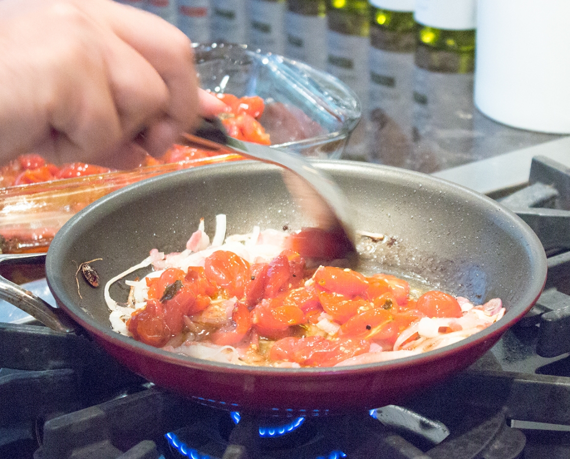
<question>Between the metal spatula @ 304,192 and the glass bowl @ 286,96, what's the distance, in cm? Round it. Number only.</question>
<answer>23</answer>
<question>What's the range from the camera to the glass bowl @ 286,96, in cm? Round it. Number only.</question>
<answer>70</answer>
